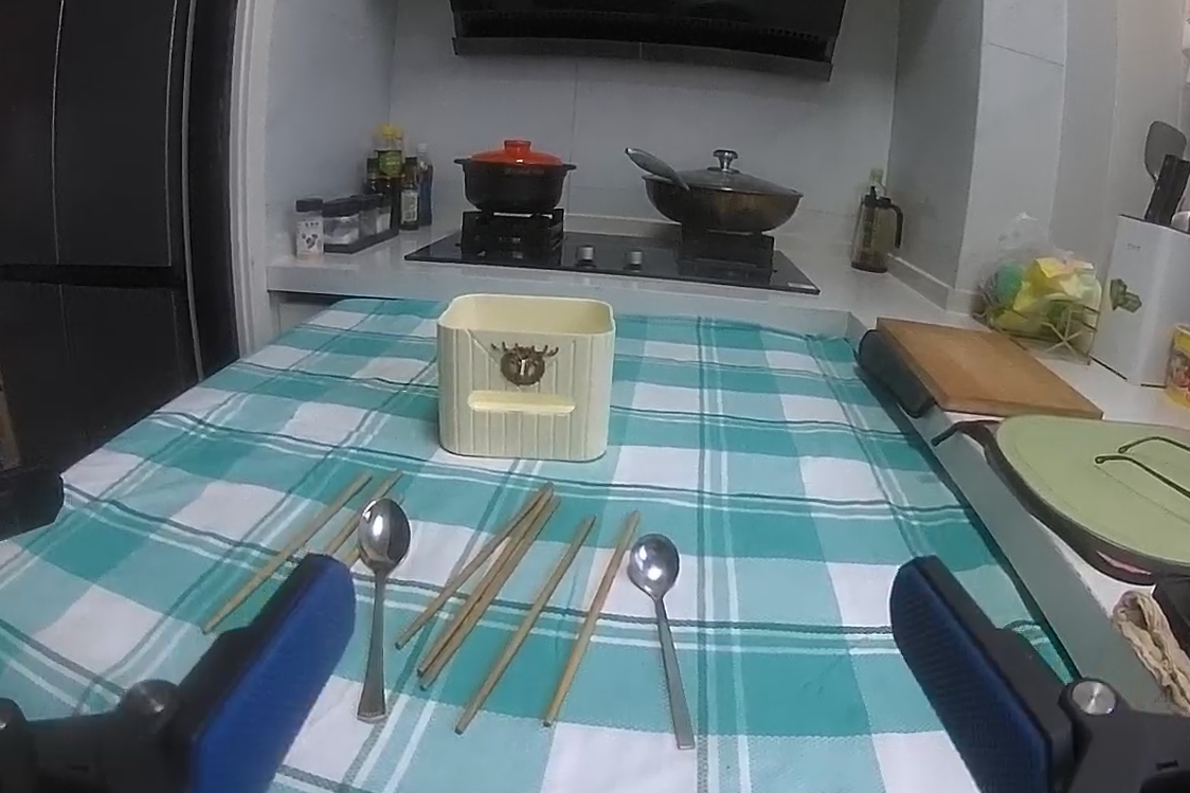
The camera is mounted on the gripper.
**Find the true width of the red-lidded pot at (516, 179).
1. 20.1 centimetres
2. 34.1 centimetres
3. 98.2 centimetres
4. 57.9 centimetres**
1. 20.1 centimetres

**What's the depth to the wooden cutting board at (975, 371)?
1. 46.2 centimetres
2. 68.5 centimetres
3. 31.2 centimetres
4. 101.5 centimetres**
2. 68.5 centimetres

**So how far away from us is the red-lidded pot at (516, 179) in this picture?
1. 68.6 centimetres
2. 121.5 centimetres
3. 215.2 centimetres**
2. 121.5 centimetres

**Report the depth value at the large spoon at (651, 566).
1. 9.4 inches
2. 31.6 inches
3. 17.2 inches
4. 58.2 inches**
3. 17.2 inches

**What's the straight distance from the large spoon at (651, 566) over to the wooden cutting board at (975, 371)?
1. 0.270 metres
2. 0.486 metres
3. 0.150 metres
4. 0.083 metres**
2. 0.486 metres

